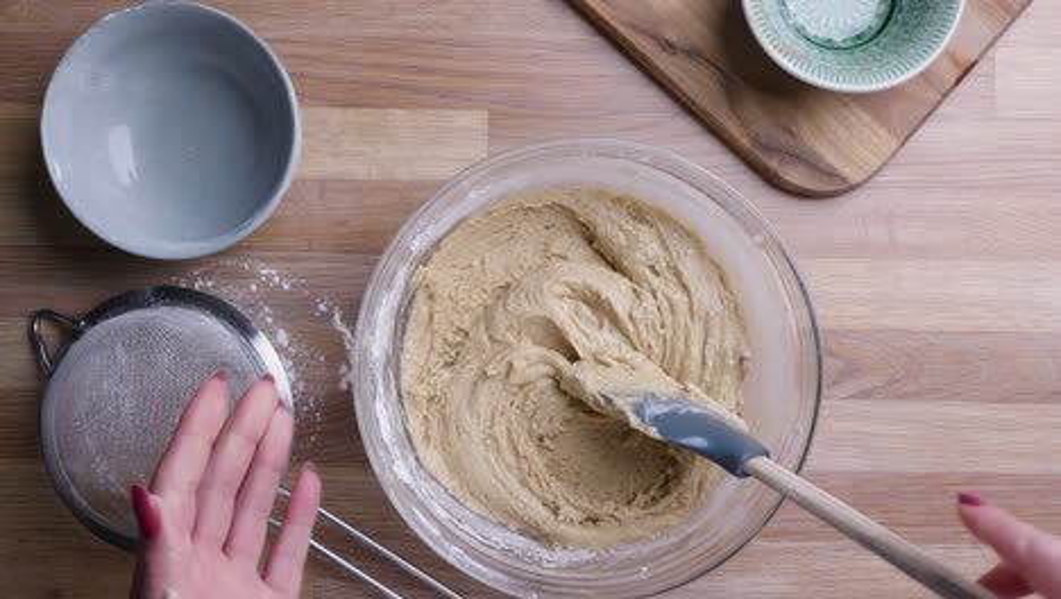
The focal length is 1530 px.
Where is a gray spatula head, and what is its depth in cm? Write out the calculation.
Position in the image: (699, 432)
Opposite edges: (631, 402), (767, 454)
Span in pixels = sqrt((767 - 631)^2 + (454 - 402)^2) = 146 px
True span ≈ 6.8 cm
Distance = focal length * true span / span in pixels = 1530 * 6.8 / 146 = 71.3 cm
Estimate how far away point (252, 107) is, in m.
0.823
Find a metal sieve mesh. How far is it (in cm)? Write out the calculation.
Position in the image: (137, 393)
Opposite edges: (60, 493), (214, 298)
Span in pixels = sqrt((214 - 60)^2 + (493 - 298)^2) = 248 px
True span ≈ 13.2 cm
Distance = focal length * true span / span in pixels = 1530 * 13.2 / 248 = 81.4 cm
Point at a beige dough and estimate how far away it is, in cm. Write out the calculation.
Position in the image: (556, 357)
Opposite edges: (547, 538), (592, 189)
Span in pixels = sqrt((592 - 547)^2 + (538 - 189)^2) = 352 px
True span ≈ 18.2 cm
Distance = focal length * true span / span in pixels = 1530 * 18.2 / 352 = 79.1 cm
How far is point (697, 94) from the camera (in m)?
0.814
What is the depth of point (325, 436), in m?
0.814
